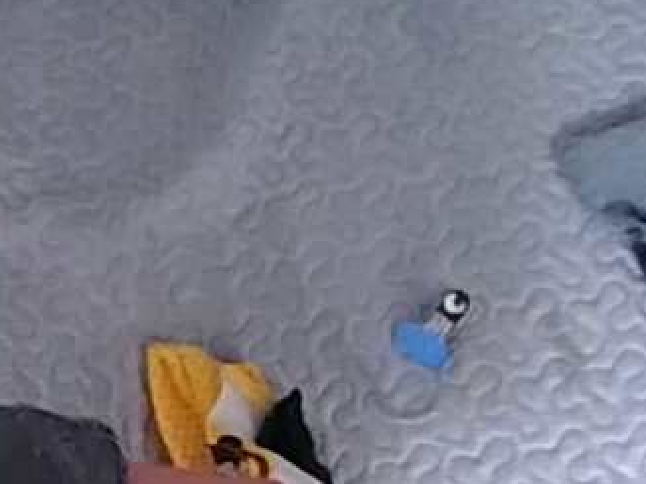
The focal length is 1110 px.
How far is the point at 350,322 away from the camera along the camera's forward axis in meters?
0.742

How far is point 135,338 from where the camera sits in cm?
70.8

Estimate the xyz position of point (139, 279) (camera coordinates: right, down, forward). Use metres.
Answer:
(-0.120, 0.024, 0.722)

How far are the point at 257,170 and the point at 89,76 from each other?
0.138 m

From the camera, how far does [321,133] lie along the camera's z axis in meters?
0.786

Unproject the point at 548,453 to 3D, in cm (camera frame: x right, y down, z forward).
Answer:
(13.9, 13.4, 73.1)

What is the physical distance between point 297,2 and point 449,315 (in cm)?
23.7

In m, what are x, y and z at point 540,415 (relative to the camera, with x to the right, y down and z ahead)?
(0.136, 0.112, 0.740)

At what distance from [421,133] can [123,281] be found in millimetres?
235

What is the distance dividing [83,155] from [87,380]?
15.9 cm

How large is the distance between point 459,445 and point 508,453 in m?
0.031

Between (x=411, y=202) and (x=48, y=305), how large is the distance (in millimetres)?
255

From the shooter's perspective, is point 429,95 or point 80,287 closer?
point 80,287

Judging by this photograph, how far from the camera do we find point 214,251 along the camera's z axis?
745mm

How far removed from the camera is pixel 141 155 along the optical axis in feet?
2.462

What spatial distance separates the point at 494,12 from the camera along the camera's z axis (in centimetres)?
84.0

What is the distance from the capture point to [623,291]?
77.7 centimetres

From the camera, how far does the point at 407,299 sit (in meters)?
0.756

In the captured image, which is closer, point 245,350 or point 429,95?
point 245,350

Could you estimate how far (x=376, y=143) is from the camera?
79.4 cm
